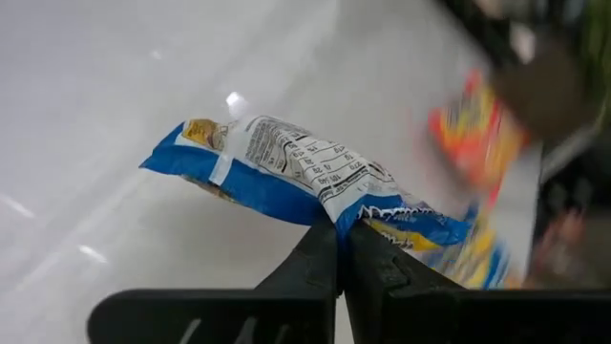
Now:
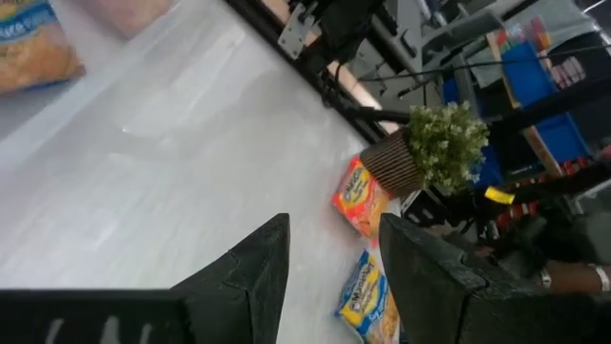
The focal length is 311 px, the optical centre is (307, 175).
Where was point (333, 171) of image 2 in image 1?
[436, 93]
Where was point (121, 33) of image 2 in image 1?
out of view
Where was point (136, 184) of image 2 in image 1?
[129, 32]
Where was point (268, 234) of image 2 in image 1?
on the gripper
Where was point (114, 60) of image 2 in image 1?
out of view
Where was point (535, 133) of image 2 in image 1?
out of view
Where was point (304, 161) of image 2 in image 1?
[391, 67]
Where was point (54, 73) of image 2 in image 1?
out of view
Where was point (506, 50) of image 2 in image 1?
out of view
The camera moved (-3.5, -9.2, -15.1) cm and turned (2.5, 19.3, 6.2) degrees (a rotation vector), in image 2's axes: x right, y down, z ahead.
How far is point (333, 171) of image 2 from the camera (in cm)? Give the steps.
Same point in image 1: (436, 93)
Lens distortion: small
With the camera's turn undone = (436, 93) rotated by (-2.5, -19.3, -6.2) degrees = (316, 106)
Shift in y = 106 - 171 = -65 px
Pixels from centre = 106 - 175 = -69 px
Depth = (focal length * move down - pixels from centre * move ahead) / shift = (311 * (-9.2) - (-69) * (-15.1)) / (-65) = (-2861.2 - 1041.9) / (-65) = -3903.1 / (-65) = 60.0 cm
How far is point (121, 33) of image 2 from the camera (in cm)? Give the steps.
Same point in image 1: out of view, so can't triangulate
Depth ~ 38.1 cm
